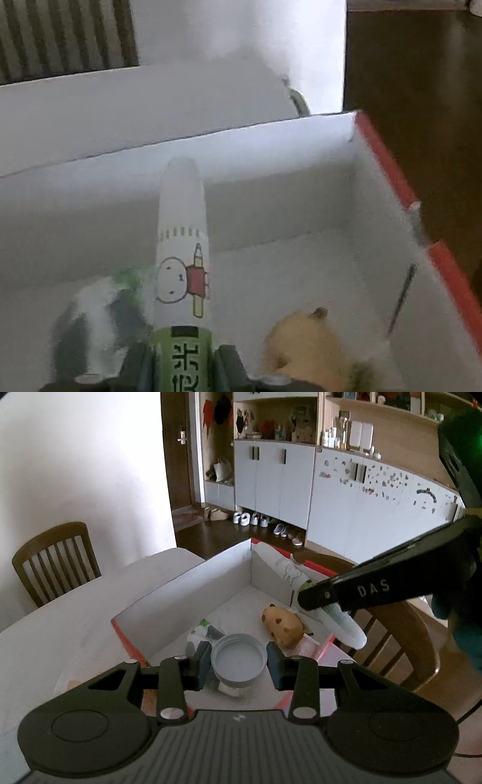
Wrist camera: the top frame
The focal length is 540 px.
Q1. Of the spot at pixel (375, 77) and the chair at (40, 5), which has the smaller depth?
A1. the chair at (40, 5)

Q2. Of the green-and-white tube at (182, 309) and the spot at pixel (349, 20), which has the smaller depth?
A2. the green-and-white tube at (182, 309)

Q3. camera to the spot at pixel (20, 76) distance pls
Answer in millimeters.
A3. ~1219 mm

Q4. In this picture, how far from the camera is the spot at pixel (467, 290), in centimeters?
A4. ~23.1 cm

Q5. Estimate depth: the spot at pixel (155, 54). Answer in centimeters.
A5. ~128.2 cm

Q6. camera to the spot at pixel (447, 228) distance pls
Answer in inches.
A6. ~54.0 in

